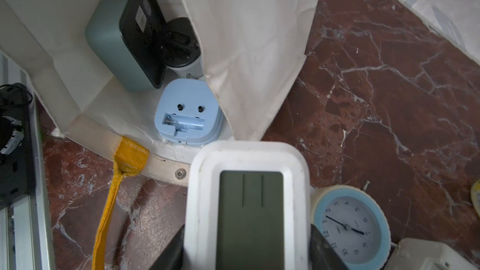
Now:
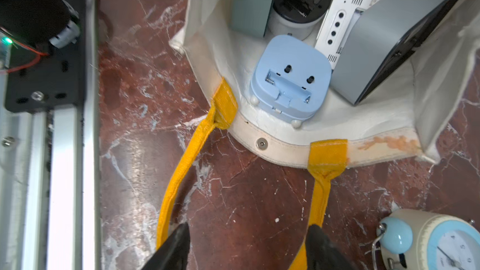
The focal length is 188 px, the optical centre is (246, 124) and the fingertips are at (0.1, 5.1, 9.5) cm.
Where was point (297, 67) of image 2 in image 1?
[187, 103]
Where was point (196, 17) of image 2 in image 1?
[72, 106]
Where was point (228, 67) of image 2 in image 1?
[128, 124]
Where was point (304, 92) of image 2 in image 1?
[199, 120]
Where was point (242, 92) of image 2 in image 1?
[155, 137]
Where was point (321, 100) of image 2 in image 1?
[213, 122]
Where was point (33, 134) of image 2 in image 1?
out of view
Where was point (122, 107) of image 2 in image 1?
[64, 183]
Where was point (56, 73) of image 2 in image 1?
[9, 174]
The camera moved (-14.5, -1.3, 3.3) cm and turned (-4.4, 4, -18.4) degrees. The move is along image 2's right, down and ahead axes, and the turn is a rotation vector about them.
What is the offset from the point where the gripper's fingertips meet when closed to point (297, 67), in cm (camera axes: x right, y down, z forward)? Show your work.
Same point in image 1: (187, 103)
Lens distortion: small
Corrected for the turn = (187, 103) rotated by (4.4, -4, 18.4) degrees = (184, 67)
Parallax in x = 184 − 297 = -113 px
Pixels from centre = 184 − 246 = -62 px
Depth = (focal length × move right − pixels from centre × move ahead) ÷ parallax = (188 × (-14.5) − (-62) × 3.3) ÷ (-113) = (-2726 − (-204.6)) ÷ (-113) = -2521.4 ÷ (-113) = 22.3 cm
Right of the camera ≈ 6.1 cm
Down from the camera ≈ -6.3 cm
From the fingertips = (right, down, depth) − fingertips = (6.1, -6.3, 22.3) − (0.1, 5.1, 9.5) = (6.0, -11.4, 12.8) cm
Between the fingers? no
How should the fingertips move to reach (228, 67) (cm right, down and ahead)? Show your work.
Same point in image 1: (128, 124)
Lens distortion: small
Corrected for the turn = (128, 124) rotated by (4.4, -4, 18.4) degrees = (116, 68)
Parallax in x = 116 − 228 = -112 px
Pixels from centre = 116 − 246 = -130 px
Depth = (focal length × move right − pixels from centre × move ahead) ÷ parallax = (188 × (-14.5) − (-130) × 3.3) ÷ (-112) = (-2726 − (-429)) ÷ (-112) = -2297 ÷ (-112) = 20.5 cm
Right of the camera ≈ -2.0 cm
Down from the camera ≈ -5.9 cm
From the fingertips = (right, down, depth) − fingertips = (-2.0, -5.9, 20.5) − (0.1, 5.1, 9.5) = (-2.1, -11.0, 11.0) cm
Between the fingers? no
